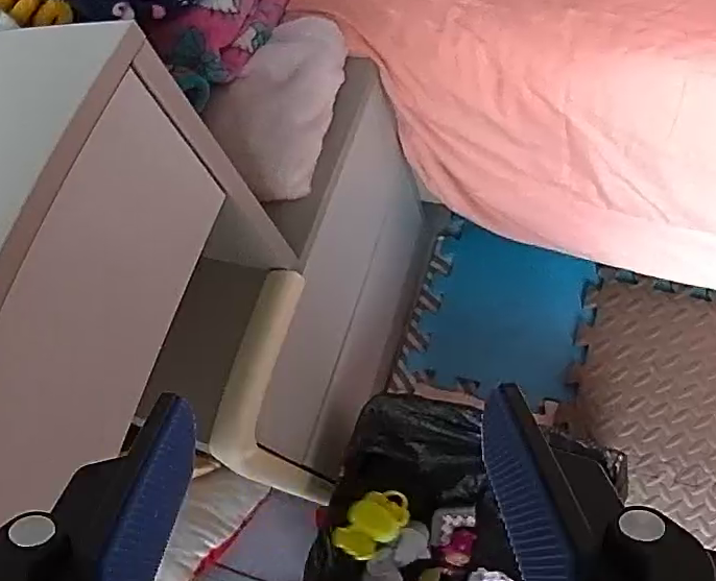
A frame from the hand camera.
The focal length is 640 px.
The estimated depth of the spot at pixel (135, 260) from the camera is 40 cm.
The estimated depth of the spot at pixel (73, 14) from the camera is 55 cm.
The estimated depth of the spot at pixel (685, 185) from the camera is 69 cm.
The estimated depth of the spot at pixel (642, 345) from the camera is 91 cm.
